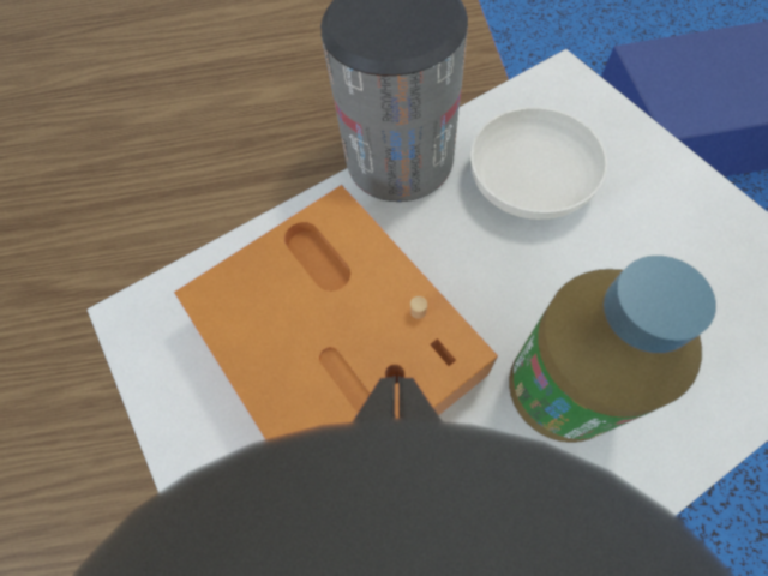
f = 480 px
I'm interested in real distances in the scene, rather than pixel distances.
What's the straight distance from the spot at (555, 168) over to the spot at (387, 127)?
12.8 centimeters
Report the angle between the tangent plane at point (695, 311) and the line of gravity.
90 degrees
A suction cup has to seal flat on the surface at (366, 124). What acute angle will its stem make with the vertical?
90 degrees
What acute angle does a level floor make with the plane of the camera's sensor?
26 degrees
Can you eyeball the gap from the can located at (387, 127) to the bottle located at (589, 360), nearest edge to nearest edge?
11.6 centimeters
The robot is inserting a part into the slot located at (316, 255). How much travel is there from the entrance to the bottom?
1.0 centimeters
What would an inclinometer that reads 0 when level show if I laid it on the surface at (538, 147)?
0 degrees
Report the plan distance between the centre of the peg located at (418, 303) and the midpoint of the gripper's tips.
6.4 centimeters
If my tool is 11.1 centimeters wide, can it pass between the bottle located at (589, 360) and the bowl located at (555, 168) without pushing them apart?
no
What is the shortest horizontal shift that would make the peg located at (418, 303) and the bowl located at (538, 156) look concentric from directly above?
13.3 centimeters
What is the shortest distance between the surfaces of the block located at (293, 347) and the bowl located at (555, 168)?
7.0 centimeters
